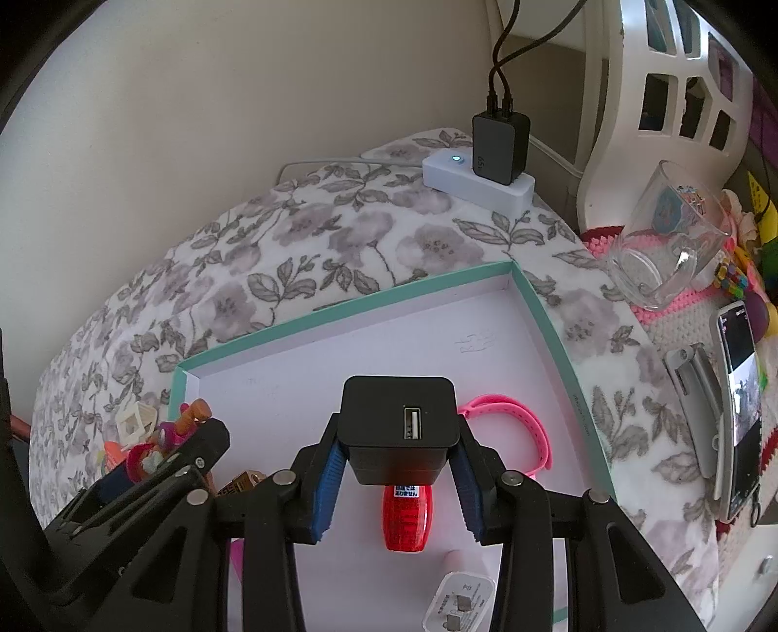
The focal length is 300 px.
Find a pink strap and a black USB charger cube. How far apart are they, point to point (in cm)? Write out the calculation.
Pink strap: pixel (492, 402), depth ≈ 17.1 cm
Black USB charger cube: pixel (398, 426), depth ≈ 9.7 cm
Offset across the image ≈ 5.8 cm
Depth offset = 17.1 - 9.7 = 7.4 cm
Total distance = sqrt(offset across the image^2 + depth offset^2) = sqrt(5.8^2 + 7.4^2) = 9.4 cm
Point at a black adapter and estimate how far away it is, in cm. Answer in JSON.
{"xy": [501, 137], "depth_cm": 19.6}
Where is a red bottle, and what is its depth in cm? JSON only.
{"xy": [406, 503], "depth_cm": 14.6}
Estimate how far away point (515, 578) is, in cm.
4.2
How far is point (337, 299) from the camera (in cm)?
24.8
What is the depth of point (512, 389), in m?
0.184
